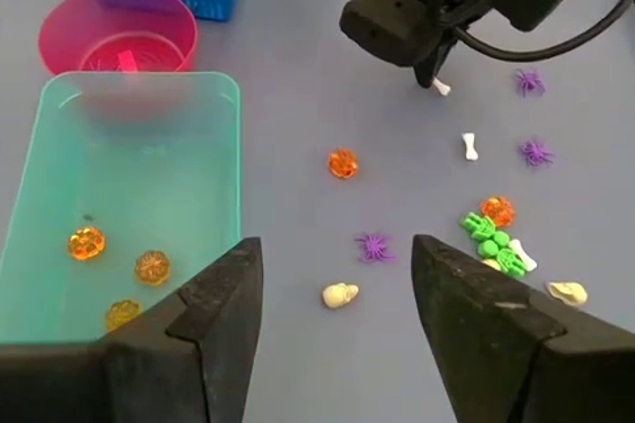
If the items were listed from top to bottom as they appear in the image, would the orange pumpkin come after the pale skull? -> no
Once the photo is flipped left to right, which side of the frame holds the teal bin at <21, 204>, left or right? -> right
